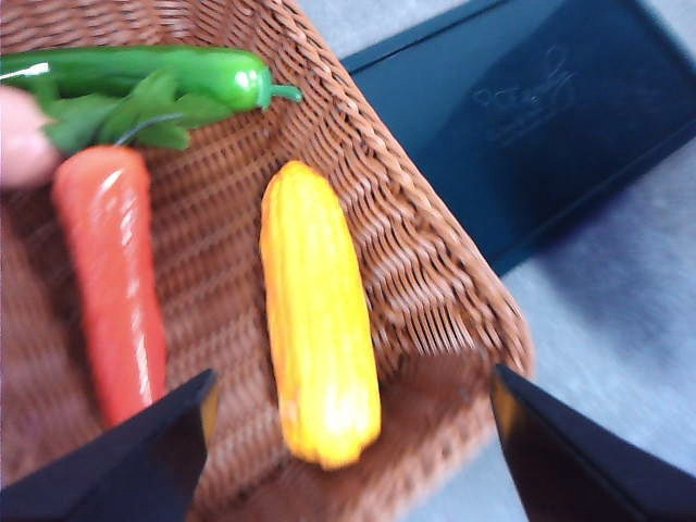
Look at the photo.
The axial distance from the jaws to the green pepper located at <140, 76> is 0.146 meters.
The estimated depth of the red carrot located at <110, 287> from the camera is 0.211 meters.
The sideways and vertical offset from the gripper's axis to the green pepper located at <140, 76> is 0.103 meters to the left and 0.071 meters up.
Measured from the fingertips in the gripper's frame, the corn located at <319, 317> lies 0.017 meters to the left, 0.025 meters down and 0.085 meters forward.
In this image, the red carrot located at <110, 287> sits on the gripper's left.
